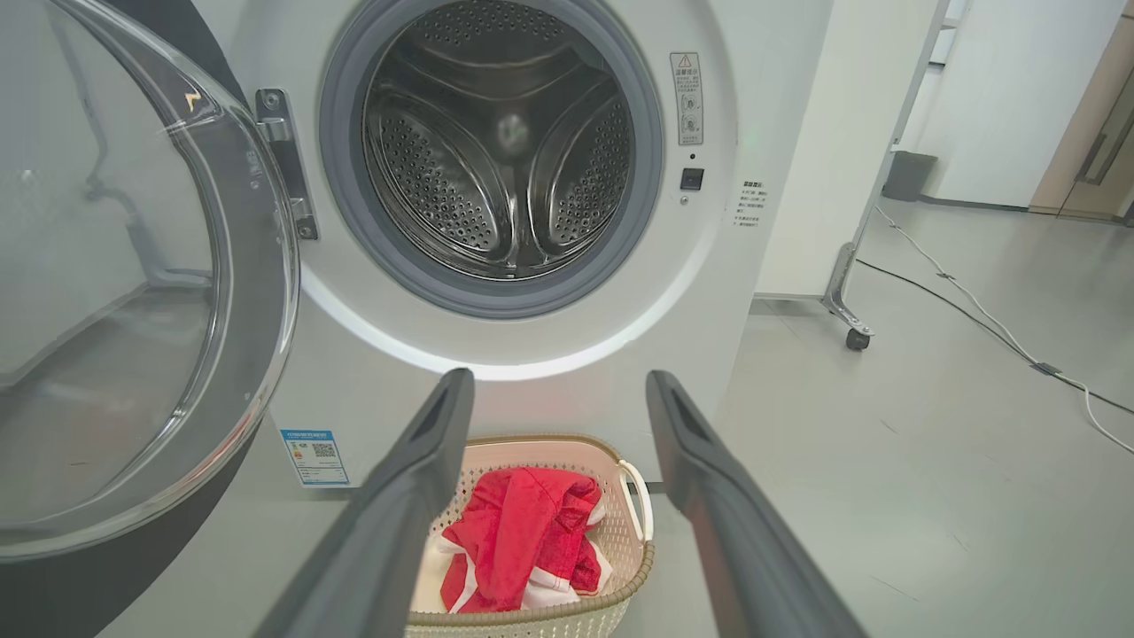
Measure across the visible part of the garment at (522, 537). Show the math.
Physical size ≈ 18.0 cm
Edge pixels: (436, 547), (587, 531)
Apparent size = √((587 - 436)² + (547 - 531)²) = 152 px
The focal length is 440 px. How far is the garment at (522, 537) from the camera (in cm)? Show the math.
Depth = focal length · physical size / apparent size = 440 · 18.0 / 152 = 52.1 cm
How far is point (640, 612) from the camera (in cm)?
55.0
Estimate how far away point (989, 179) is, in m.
2.692
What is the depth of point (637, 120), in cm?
41.0
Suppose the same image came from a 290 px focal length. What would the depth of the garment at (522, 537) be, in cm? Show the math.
Depth = focal length · physical size / apparent size = 290 · 18.0 / 152 = 34.3 cm
